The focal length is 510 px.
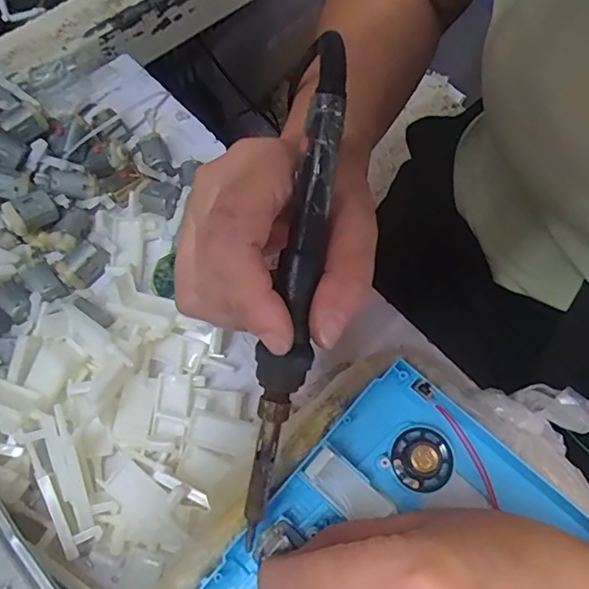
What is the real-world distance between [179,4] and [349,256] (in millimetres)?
311

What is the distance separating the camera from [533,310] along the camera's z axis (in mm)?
355

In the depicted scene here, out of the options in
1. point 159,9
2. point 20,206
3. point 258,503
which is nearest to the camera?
point 258,503

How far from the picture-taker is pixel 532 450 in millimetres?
243

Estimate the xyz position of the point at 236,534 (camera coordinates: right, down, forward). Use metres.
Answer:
(-0.025, 0.104, 0.222)

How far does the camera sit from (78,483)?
0.807 ft

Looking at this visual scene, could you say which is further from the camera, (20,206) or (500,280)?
(500,280)

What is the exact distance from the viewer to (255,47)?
0.82 m

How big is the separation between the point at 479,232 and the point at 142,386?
26.3 centimetres

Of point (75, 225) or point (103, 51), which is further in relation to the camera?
point (103, 51)

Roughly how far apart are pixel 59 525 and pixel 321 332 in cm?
16.3

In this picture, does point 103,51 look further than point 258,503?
Yes

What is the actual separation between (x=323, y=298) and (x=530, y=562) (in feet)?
0.36

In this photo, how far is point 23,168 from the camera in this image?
0.31m

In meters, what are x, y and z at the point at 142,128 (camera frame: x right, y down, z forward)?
(-0.106, -0.116, 0.355)

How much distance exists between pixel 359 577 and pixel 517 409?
0.459 ft

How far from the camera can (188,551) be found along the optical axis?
8.89 inches

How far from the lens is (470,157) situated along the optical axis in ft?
1.31

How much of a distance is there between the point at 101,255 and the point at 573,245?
0.30m

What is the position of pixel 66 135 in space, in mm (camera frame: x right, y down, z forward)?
(-142, -99, 316)

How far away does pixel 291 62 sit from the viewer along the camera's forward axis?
92.3cm

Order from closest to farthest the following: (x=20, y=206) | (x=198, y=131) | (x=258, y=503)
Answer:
(x=258, y=503), (x=20, y=206), (x=198, y=131)

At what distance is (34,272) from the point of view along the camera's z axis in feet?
0.95
